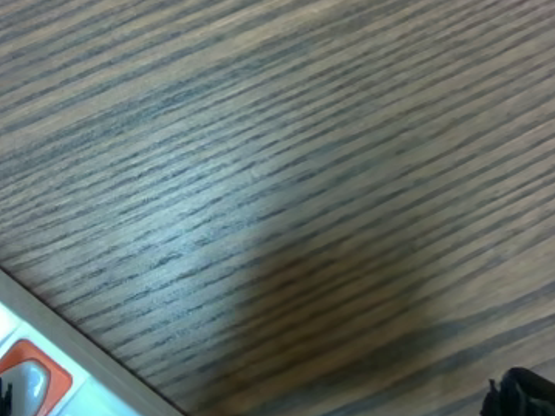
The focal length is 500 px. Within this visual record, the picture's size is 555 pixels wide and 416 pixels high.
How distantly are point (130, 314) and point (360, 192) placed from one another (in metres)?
0.07

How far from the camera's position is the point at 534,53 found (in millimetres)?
139

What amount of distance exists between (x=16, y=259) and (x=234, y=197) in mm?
59

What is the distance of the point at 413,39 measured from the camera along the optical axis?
5.42 inches

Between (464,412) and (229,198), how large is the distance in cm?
8.0

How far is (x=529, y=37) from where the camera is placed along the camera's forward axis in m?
0.14

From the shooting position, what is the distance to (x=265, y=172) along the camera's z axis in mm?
132

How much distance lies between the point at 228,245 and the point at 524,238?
0.253 ft

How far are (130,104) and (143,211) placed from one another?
2.9 cm

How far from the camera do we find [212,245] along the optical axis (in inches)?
5.09

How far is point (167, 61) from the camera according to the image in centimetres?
13.4

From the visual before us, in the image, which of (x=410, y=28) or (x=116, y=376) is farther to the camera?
(x=410, y=28)

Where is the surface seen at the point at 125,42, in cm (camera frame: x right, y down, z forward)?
(-4.1, -4.5, 13.4)

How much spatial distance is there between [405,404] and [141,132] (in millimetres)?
98

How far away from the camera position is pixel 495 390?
0.09 meters

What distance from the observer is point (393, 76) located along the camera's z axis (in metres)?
0.14

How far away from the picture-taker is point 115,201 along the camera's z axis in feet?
0.42

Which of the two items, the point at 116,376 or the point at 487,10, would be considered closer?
the point at 116,376

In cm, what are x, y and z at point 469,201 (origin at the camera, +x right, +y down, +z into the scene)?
(5.0, -0.2, 13.3)

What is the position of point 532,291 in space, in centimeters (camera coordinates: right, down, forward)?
(6.6, 2.1, 13.2)
